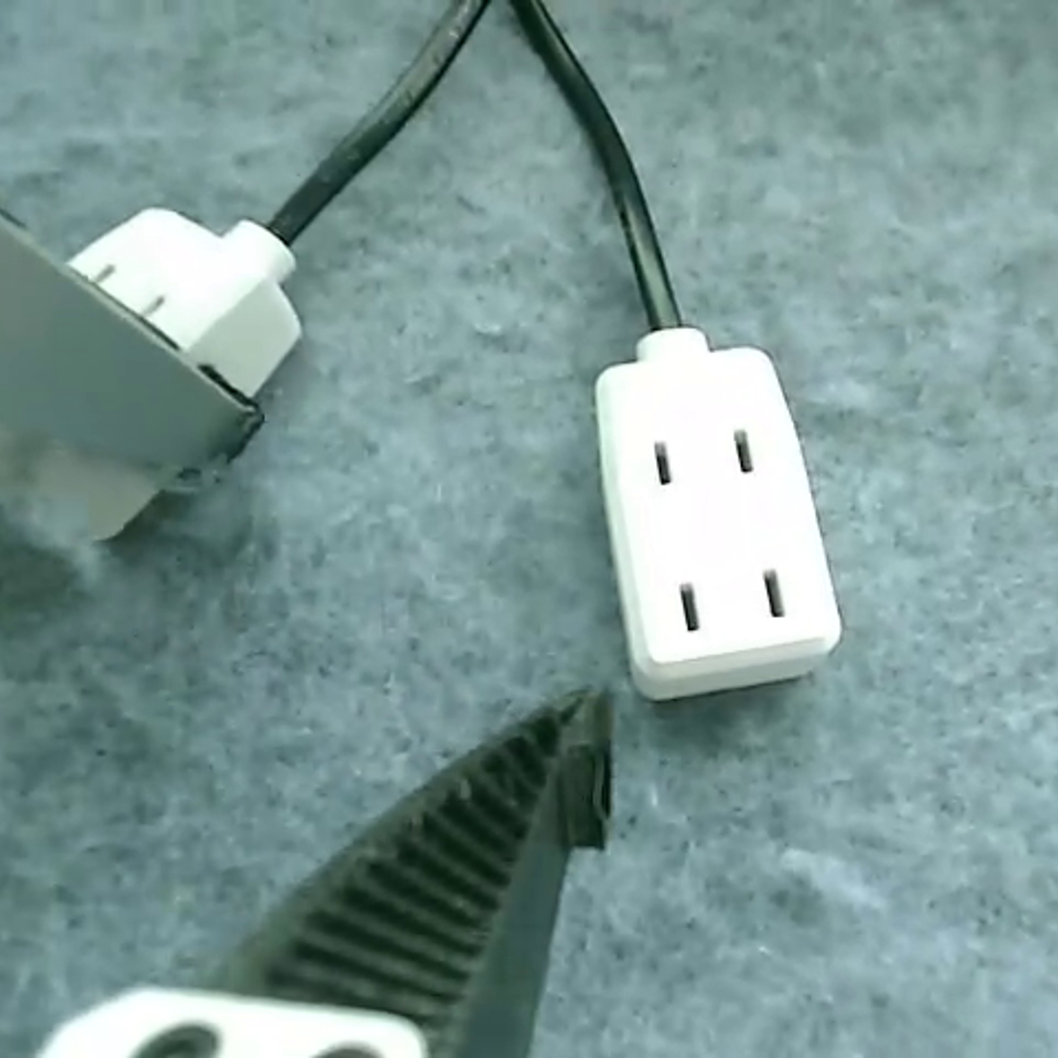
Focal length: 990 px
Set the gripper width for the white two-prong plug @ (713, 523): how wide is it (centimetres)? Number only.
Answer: 2.9
